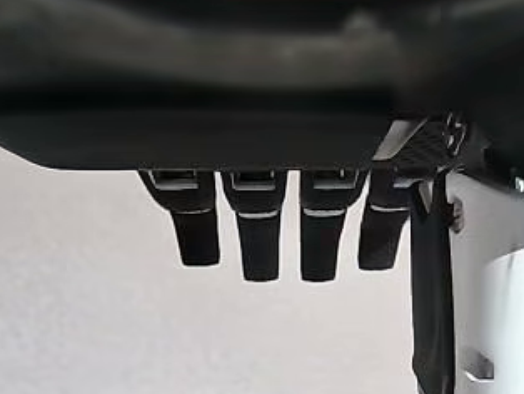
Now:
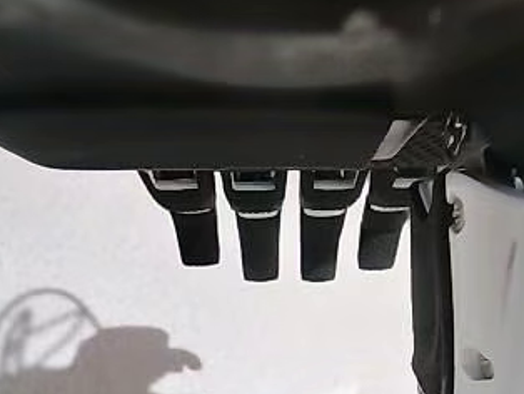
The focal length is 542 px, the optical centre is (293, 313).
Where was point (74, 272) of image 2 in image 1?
[88, 331]
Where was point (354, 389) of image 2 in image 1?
out of view
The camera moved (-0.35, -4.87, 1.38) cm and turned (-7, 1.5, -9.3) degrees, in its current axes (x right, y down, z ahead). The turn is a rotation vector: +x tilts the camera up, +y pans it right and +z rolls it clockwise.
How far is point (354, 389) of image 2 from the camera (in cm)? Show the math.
In image 1: out of view, so can't triangulate
Depth by eye ≈ 63.2 cm
